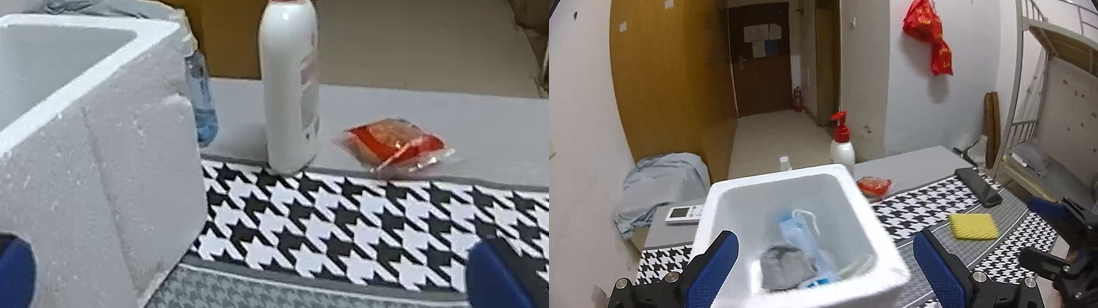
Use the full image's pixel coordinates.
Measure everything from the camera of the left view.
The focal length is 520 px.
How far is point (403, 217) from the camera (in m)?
0.38
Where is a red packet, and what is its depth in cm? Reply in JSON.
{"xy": [393, 144], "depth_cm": 42.7}
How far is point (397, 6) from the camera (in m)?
3.03
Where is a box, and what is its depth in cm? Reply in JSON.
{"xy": [46, 158], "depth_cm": 22.3}
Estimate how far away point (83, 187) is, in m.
0.25
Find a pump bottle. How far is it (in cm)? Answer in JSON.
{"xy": [288, 73], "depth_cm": 39.7}
